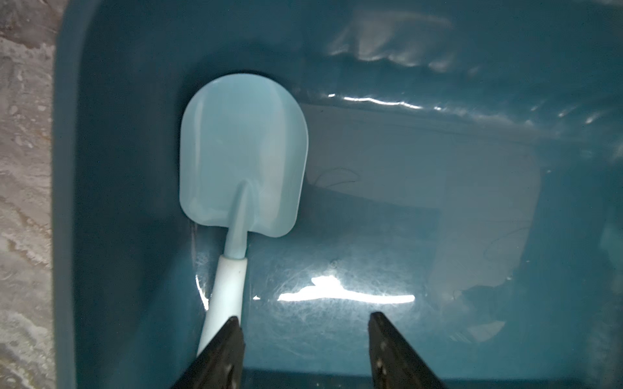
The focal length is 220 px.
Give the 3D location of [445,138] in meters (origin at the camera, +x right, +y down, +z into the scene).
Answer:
(0.088, -0.036, 0.138)

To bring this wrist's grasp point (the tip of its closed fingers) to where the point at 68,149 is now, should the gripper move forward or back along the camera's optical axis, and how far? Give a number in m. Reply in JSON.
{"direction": "back", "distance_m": 0.020}

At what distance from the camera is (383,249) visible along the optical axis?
0.149m

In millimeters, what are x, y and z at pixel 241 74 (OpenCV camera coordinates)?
(-35, -63, 117)

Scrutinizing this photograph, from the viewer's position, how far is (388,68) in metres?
0.111

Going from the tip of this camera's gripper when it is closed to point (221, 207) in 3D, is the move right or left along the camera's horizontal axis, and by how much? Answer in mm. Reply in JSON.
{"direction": "left", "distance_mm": 52}

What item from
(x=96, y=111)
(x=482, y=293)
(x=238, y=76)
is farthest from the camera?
(x=482, y=293)

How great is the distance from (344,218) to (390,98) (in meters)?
0.074

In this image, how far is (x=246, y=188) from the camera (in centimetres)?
13.1

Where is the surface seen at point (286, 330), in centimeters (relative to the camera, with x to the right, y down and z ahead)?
(-1.4, 8.7, 15.4)

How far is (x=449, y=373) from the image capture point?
0.166 meters

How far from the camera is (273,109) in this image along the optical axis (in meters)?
0.120

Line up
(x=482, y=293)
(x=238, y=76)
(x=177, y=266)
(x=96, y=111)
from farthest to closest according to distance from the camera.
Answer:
(x=482, y=293), (x=177, y=266), (x=238, y=76), (x=96, y=111)

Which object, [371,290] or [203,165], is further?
[371,290]

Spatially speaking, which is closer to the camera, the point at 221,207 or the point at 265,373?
the point at 221,207

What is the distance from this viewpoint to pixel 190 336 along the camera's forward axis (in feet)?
0.478

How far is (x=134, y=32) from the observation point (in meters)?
0.073

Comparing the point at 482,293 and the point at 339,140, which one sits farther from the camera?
the point at 482,293

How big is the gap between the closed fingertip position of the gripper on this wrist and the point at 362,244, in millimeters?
69

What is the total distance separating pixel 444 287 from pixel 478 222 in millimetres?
49

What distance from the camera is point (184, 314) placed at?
5.59 inches

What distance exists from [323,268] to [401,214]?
6.3 centimetres

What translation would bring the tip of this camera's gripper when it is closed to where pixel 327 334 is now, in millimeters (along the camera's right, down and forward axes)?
(15, 40, 61)

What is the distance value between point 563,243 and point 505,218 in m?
0.051

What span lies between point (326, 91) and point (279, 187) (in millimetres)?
59

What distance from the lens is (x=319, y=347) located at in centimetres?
15.7

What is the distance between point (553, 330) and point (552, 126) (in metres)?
0.144
